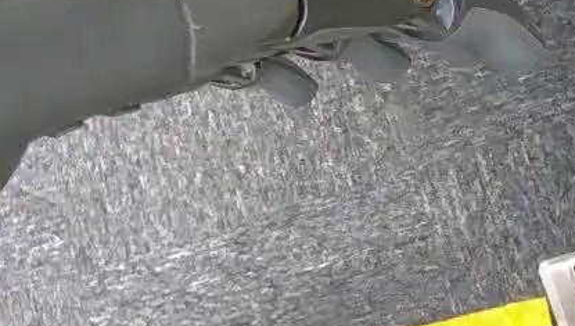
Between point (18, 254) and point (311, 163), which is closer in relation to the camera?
point (311, 163)

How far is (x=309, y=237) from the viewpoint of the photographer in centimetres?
72.1

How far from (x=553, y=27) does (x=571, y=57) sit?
0.040m

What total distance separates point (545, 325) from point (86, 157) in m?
0.628

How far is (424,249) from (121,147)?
430 millimetres

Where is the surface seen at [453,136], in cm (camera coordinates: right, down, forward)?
(18.9, -3.0, 66.8)

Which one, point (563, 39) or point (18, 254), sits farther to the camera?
point (18, 254)

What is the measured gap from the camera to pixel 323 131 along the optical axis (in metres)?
0.731

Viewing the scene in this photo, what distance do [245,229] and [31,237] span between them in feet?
1.086

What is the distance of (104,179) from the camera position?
0.847m

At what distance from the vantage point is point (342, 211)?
0.709 m

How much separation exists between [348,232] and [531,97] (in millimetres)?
256

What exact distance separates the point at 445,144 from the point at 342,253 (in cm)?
17.3

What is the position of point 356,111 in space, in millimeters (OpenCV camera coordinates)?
(84, -60, 717)

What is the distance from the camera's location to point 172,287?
0.788m

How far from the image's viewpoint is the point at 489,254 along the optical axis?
2.087 feet

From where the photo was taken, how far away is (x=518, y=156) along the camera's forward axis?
637 mm

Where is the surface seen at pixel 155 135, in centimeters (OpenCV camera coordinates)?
(-16.9, -3.5, 82.4)

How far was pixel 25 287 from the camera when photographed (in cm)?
87.8

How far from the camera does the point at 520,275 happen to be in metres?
0.620
